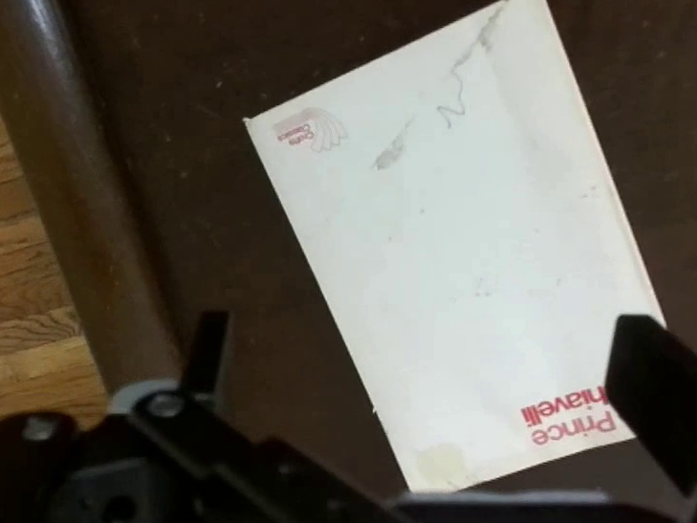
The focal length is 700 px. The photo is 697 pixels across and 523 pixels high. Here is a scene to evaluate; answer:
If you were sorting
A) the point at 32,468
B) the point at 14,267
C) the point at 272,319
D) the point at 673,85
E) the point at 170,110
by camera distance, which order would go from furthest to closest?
the point at 14,267
the point at 272,319
the point at 170,110
the point at 673,85
the point at 32,468

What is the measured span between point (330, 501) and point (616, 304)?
0.242 m

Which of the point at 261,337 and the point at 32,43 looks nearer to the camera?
the point at 32,43

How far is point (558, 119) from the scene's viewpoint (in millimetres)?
283

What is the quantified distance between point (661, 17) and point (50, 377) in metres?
1.088

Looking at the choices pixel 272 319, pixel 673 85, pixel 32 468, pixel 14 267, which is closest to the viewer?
pixel 32 468

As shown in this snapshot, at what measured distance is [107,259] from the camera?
29.6cm

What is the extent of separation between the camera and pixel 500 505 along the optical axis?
9.8 cm

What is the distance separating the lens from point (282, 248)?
0.309 metres

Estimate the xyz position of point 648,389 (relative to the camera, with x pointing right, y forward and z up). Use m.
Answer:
(0.061, 0.151, -0.026)

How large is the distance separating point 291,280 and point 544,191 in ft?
0.370

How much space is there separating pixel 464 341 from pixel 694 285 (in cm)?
9.4

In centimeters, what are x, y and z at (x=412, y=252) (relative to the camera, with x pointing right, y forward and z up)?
(2.7, 30.4, 0.4)

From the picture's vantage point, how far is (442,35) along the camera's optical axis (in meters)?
0.278

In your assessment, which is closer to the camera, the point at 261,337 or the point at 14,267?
the point at 261,337

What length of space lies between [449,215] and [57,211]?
0.165 metres

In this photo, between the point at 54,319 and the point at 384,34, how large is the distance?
3.163ft

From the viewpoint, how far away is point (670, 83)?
10.89 inches

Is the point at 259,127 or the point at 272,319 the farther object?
the point at 272,319

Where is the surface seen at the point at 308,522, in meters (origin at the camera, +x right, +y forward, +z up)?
(-0.005, 0.083, -0.031)

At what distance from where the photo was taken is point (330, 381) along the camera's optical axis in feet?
1.066

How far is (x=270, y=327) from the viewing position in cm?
32.1

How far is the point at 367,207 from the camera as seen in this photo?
0.300m
